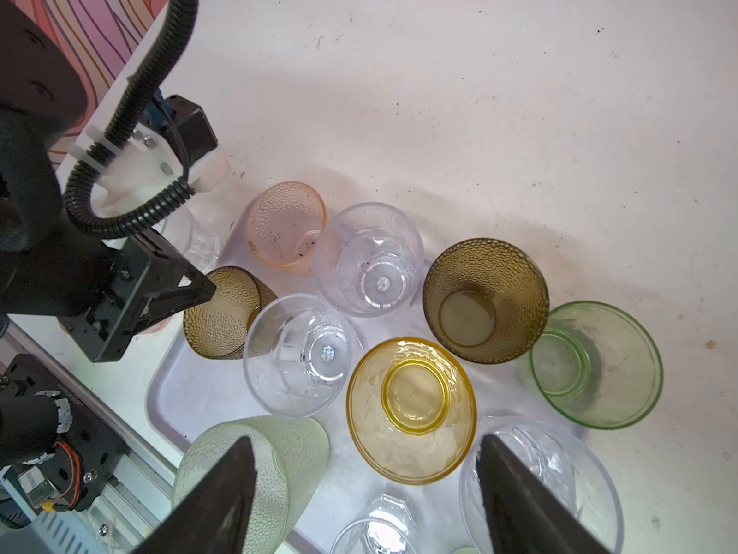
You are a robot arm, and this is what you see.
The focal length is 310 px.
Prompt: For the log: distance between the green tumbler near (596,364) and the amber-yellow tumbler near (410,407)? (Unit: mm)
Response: approximately 154mm

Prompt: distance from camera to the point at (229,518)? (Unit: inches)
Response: approximately 3.0in

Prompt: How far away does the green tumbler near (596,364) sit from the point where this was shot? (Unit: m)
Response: approximately 0.253m

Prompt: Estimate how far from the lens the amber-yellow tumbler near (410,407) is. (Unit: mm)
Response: approximately 280mm

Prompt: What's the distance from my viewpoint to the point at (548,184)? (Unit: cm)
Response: approximately 31.3cm

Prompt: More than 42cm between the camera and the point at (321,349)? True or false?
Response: false

